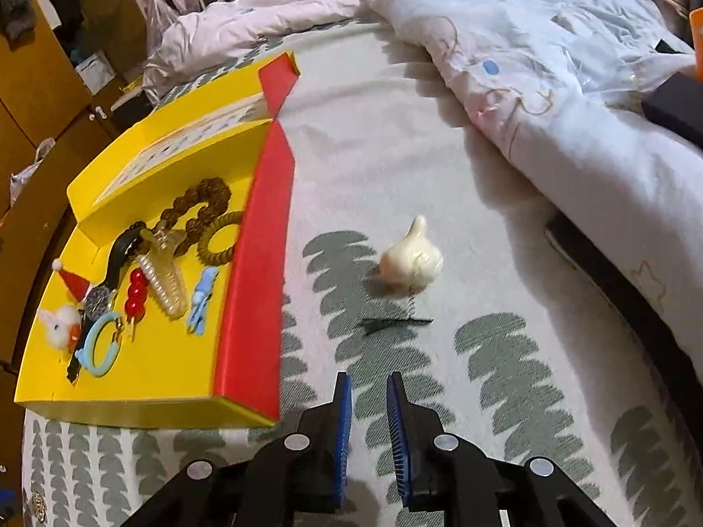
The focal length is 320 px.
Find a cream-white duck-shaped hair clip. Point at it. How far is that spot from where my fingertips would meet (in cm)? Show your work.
Where the fingertips would meet: pixel (365, 391), depth ≈ 12.9 cm
Cream-white duck-shaped hair clip: pixel (412, 261), depth ≈ 17.1 cm
Forward = object depth − fingertip depth = 17.1 − 12.9 = 4.2 cm
Right of the fingertips ≈ 2.6 cm
Down from the fingertips ≈ -6.0 cm
Total distance = √(forward² + right² + down²) = √(4.2² + 2.6² + (-6.0)²) = 7.8 cm
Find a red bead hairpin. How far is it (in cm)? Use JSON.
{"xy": [135, 292], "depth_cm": 22.8}
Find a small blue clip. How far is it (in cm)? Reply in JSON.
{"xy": [201, 297], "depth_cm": 20.8}
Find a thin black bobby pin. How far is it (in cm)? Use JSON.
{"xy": [413, 320], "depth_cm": 18.3}
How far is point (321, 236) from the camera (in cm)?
23.2
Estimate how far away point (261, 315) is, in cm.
16.9
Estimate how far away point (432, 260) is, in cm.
17.3
